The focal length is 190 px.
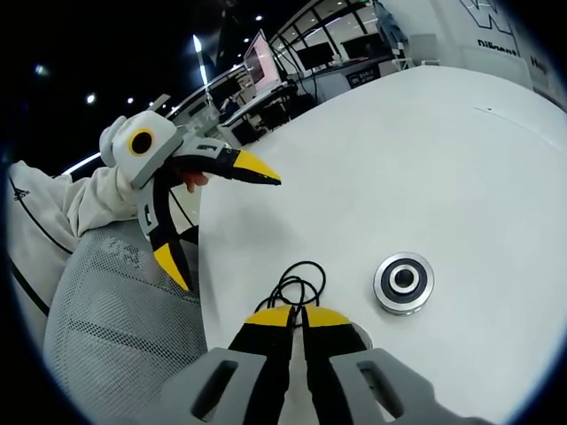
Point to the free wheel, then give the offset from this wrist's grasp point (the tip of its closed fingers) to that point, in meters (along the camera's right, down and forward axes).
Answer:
(404, 283), offset (0.067, -0.020, -0.028)

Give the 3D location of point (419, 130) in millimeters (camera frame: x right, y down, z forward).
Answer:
(197, -135, 217)

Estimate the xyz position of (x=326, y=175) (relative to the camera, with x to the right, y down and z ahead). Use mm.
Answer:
(47, -57, 247)

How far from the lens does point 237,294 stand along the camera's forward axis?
0.181 m

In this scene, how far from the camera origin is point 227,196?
0.364m

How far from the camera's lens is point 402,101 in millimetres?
309

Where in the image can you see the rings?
[299, 280]

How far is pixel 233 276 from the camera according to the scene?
202 millimetres

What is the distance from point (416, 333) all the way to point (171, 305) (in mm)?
314

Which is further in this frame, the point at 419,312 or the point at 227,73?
the point at 227,73

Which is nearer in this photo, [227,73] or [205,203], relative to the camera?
[205,203]

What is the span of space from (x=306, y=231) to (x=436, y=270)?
13.2 centimetres

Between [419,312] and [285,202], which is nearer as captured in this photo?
[419,312]

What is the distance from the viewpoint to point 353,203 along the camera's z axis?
0.190 meters

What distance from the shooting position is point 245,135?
333.1cm

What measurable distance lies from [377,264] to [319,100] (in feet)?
8.161

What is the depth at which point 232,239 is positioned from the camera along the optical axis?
25.3cm

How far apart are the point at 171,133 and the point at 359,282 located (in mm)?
230

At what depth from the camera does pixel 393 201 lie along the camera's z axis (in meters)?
0.165
